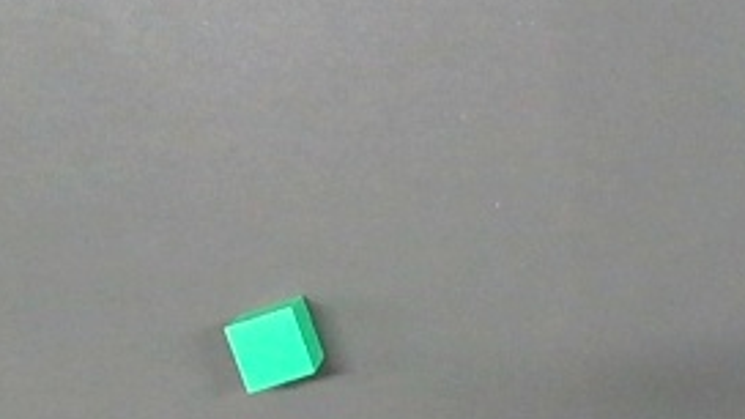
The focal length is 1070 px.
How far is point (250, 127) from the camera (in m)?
0.534
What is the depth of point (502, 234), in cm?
53.8
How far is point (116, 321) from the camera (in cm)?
55.5
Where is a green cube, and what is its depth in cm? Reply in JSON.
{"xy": [278, 349], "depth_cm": 52.0}
